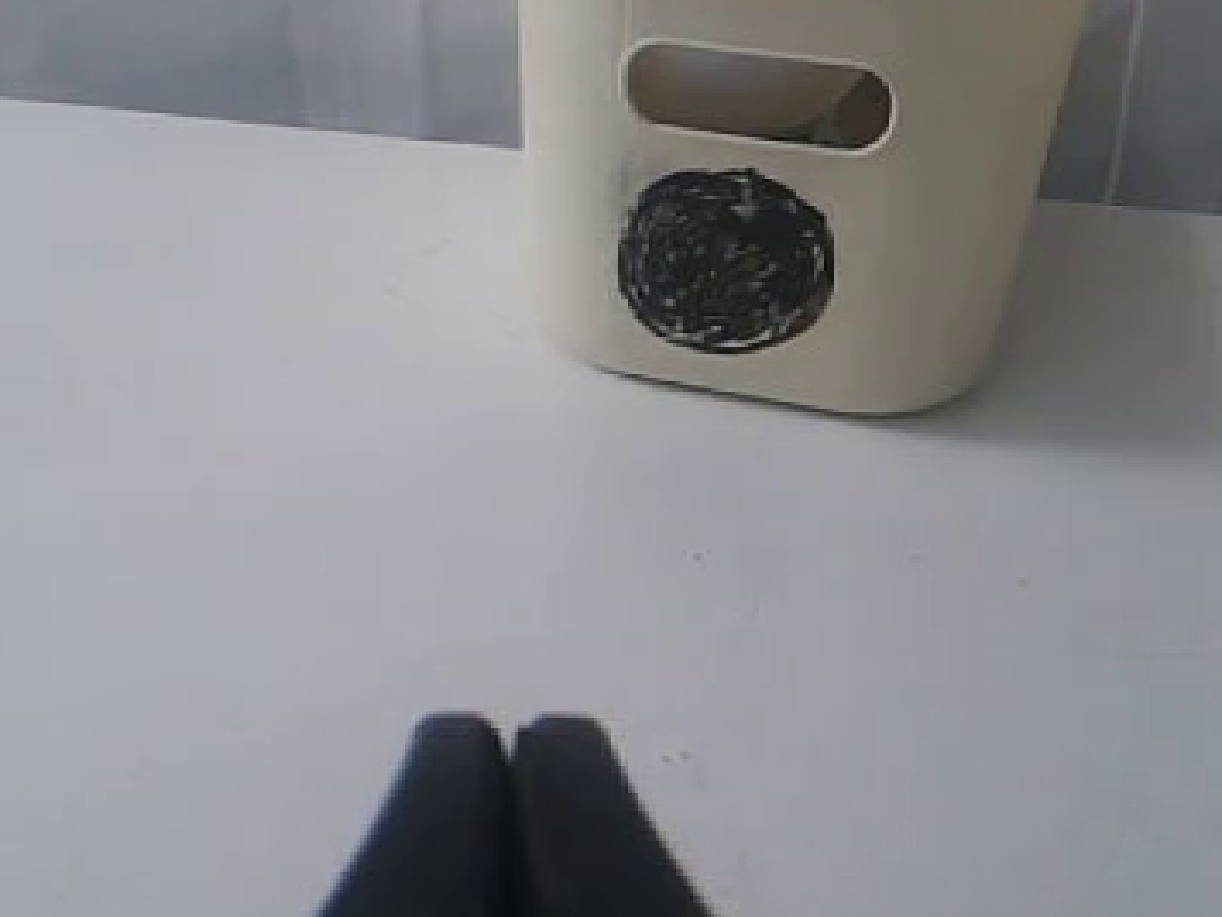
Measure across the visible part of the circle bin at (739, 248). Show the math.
Physical size ≈ 18.0 cm
Edges: (523, 70), (1051, 129)
Apparent size = √((1051 − 523)² + (129 − 70)²) = 531 px
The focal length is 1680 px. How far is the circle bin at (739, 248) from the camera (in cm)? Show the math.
Depth = focal length × physical size ÷ apparent size = 1680 × 18.0 ÷ 531 = 56.9 cm
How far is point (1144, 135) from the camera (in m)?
0.803
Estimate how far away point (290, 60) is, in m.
0.890
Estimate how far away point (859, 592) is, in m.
0.499
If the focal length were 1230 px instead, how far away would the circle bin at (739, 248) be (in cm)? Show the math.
Depth = focal length × physical size ÷ apparent size = 1230 × 18.0 ÷ 531 = 41.7 cm
